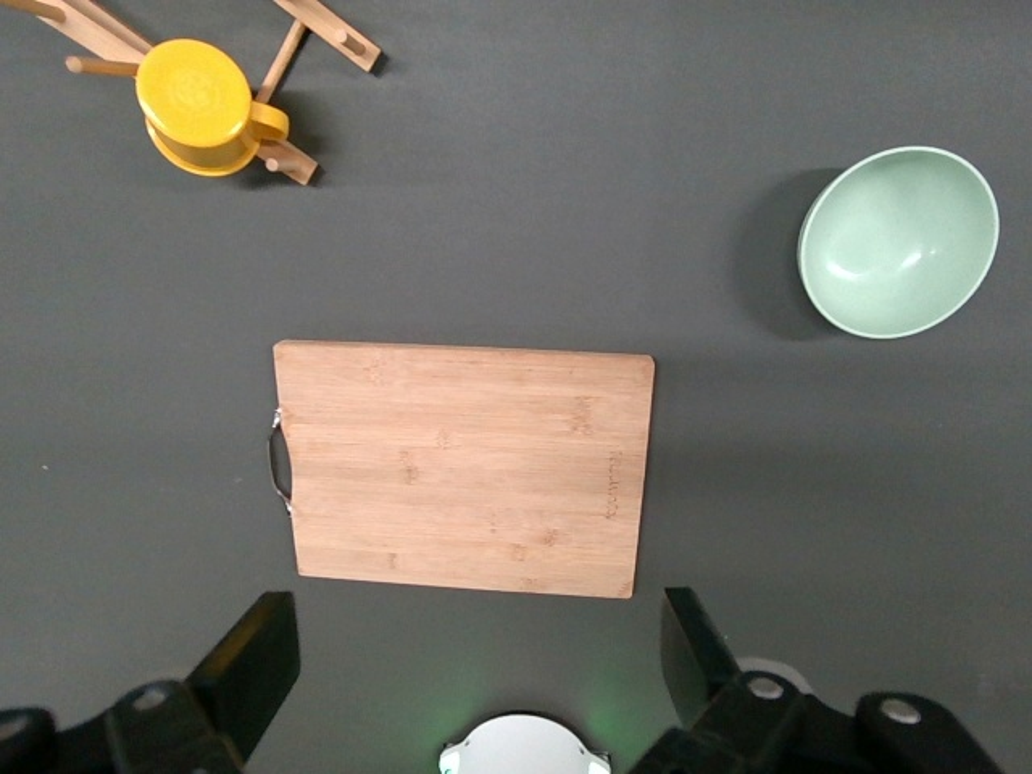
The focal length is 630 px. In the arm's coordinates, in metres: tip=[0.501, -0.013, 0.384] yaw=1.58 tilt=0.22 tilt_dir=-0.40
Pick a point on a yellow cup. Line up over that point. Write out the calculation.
Yellow cup: at (202, 116)
Going straight down, the gripper lands at: (549, 335)
Gap right in the picture ≈ -0.220 m
Gap up in the picture ≈ 0.166 m
Picture right, in the arm's axes = (cos(yaw), sin(yaw)) = (cos(1.58), sin(1.58)) = (-0.009, 1.000)
Picture up, in the arm's axes = (-sin(yaw), cos(yaw)) = (-1.000, -0.009)
Move = gap right × picture right + gap up × picture up = -0.220 × (-0.009, 1.000) + 0.166 × (-1.000, -0.009) = (-0.164, -0.221) m
New position = tip + move = (0.501, -0.013) + (-0.164, -0.221) = (0.337, -0.234) m
Distance to move = √((-0.164)² + (-0.221)²) = 0.275 m
Lined up to begin with (within 0.02 m)? 0.275 ≥ 0.02, so no
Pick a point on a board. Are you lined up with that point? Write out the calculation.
Board: at (453, 466)
Going straight down, the gripper lands at: (549, 335)
Gap right in the picture ≈ -0.086 m
Gap up in the picture ≈ -0.120 m
Picture right, in the arm's axes = (cos(yaw), sin(yaw)) = (cos(1.58), sin(1.58)) = (-0.009, 1.000)
Picture up, in the arm's axes = (-sin(yaw), cos(yaw)) = (-1.000, -0.009)
Move = gap right × picture right + gap up × picture up = -0.086 × (-0.009, 1.000) + (-0.120) × (-1.000, -0.009) = (0.121, -0.085) m
New position = tip + move = (0.501, -0.013) + (0.121, -0.085) = (0.622, -0.098) m
Distance to move = √(0.121² + (-0.085)²) = 0.148 m
Lined up (within 0.02 m)? 0.148 ≥ 0.02, so no
